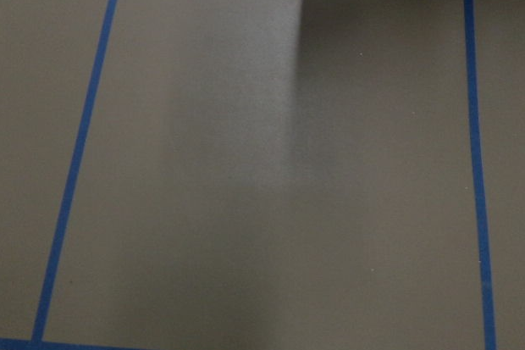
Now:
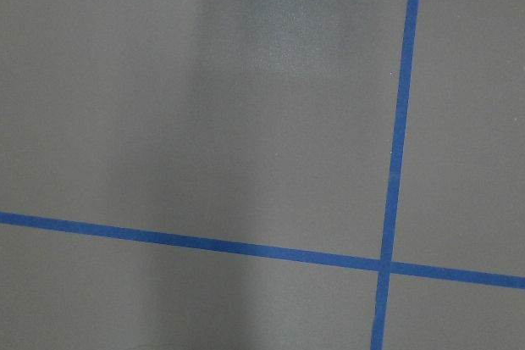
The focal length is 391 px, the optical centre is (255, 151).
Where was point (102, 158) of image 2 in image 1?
[201, 284]
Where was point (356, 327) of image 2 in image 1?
out of view
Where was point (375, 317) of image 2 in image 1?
out of view
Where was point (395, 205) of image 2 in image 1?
[492, 315]
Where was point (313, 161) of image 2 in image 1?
[407, 275]
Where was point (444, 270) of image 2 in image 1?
out of view
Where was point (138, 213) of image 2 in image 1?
[240, 341]
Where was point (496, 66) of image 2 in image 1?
out of view
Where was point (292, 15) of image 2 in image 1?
[368, 140]
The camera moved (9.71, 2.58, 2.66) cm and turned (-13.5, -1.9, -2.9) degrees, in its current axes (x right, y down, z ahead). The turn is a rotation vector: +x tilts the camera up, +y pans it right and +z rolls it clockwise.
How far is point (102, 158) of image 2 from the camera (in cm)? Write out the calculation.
Match in image 1: (201, 284)
Lens distortion: small
Without the rotation = (201, 284) rotated by (13.5, 1.9, 2.9) degrees = (212, 184)
Shift in x = 212 − 102 = 110 px
Pixels from centre = 212 − 255 = -43 px
Depth = (focal length × move right − pixels from centre × move ahead) ÷ shift = (391 × 9.71 − (-43) × 2.66) ÷ 110 = (3796.61 − (-114.38)) ÷ 110 = 3910.99 ÷ 110 = 35.6 cm
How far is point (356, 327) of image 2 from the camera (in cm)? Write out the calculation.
Match in image 1: out of view, so can't triangulate
Depth by eye ≈ 33.9 cm
